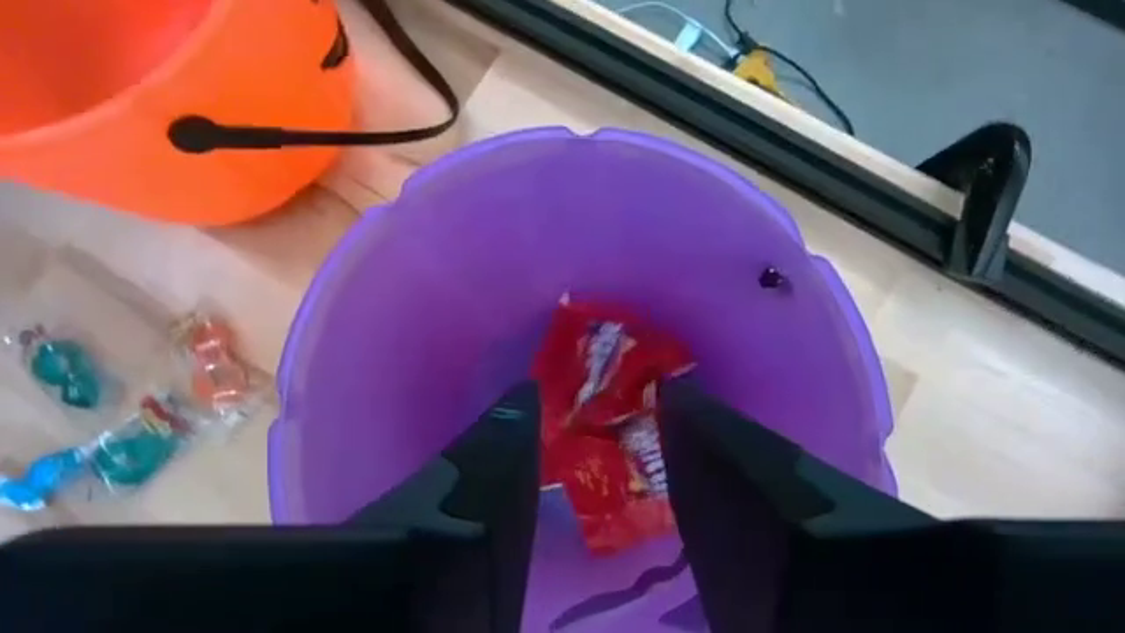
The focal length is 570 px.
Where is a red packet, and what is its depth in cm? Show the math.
Position in the image: (607, 357)
Opposite edges: (593, 550), (619, 309)
Apparent size = √((619 − 593)² + (550 − 309)²) = 242 px
True size ≈ 11.2 cm
Depth = focal length × true size ÷ apparent size = 570 × 11.2 ÷ 242 = 26.4 cm
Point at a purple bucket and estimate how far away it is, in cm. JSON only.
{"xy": [552, 211], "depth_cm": 20.7}
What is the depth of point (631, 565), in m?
0.255
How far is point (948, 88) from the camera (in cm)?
117.9
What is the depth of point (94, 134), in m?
0.181
